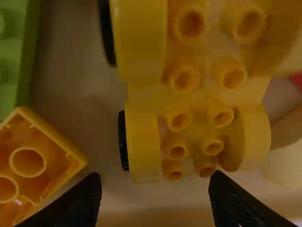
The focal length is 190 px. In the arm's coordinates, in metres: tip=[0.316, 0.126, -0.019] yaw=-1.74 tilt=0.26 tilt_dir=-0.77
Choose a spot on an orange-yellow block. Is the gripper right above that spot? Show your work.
Orange-yellow block: at (28, 161)
Spot straight below the gripper: (153, 171)
Error right in the image ≈ -0.052 m
Error up in the image ≈ 0.021 m
Image right, in the arm's axes = (cos(yaw), sin(yaw)) = (cos(-1.74), sin(-1.74)) = (-0.168, -0.986)
Image up, in the arm's axes = (-sin(yaw), cos(yaw)) = (0.986, -0.168)
Move = error right × image right + error up × image up = -0.052 × (-0.168, -0.986) + 0.021 × (0.986, -0.168) = (0.029, 0.048) m
Target = tip + move = (0.316, 0.126) + (0.029, 0.048) = (0.345, 0.174) m
Length of the move = √(0.029² + 0.048²) = 0.056 m
Lined up (within 0.02 m)? 0.056 ≥ 0.02, so no
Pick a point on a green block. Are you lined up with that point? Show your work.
Green block: at (16, 52)
Spot straight below the gripper: (153, 171)
Error right in the image ≈ -0.052 m
Error up in the image ≈ 0.063 m
Image right, in the arm's axes = (cos(yaw), sin(yaw)) = (cos(-1.74), sin(-1.74)) = (-0.168, -0.986)
Image up, in the arm's axes = (-sin(yaw), cos(yaw)) = (0.986, -0.168)
Move = error right × image right + error up × image up = -0.052 × (-0.168, -0.986) + 0.063 × (0.986, -0.168) = (0.071, 0.041) m
Target = tip + move = (0.316, 0.126) + (0.071, 0.041) = (0.387, 0.167) m
Length of the move = √(0.071² + 0.041²) = 0.082 m
Lined up (within 0.02 m)? 0.082 ≥ 0.02, so no
